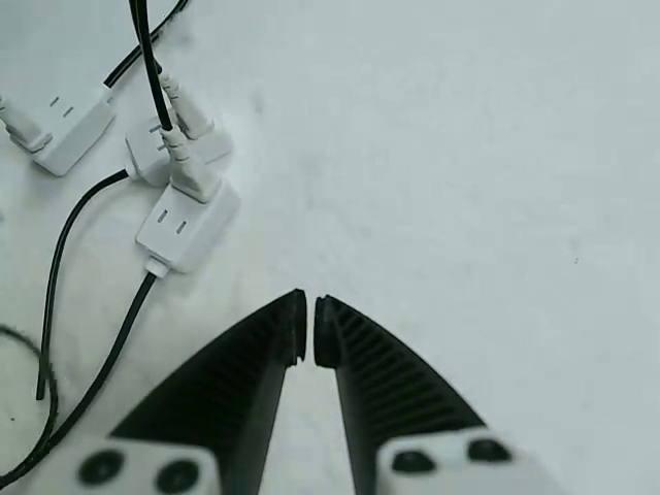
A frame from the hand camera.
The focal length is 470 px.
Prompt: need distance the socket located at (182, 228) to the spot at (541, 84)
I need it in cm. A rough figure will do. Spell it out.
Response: nineteen centimetres

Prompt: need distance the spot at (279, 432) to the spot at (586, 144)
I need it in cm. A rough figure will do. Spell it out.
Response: nineteen centimetres

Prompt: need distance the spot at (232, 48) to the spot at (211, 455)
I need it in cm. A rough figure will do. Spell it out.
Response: twenty-five centimetres

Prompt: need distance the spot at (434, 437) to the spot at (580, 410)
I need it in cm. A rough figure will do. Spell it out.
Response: fourteen centimetres

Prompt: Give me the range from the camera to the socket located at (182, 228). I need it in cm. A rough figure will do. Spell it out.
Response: twenty-two centimetres

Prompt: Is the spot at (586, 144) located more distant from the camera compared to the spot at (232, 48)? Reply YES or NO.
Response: NO

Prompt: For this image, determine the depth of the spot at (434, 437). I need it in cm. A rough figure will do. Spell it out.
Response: eight centimetres

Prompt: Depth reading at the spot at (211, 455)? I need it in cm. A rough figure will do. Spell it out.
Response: eight centimetres

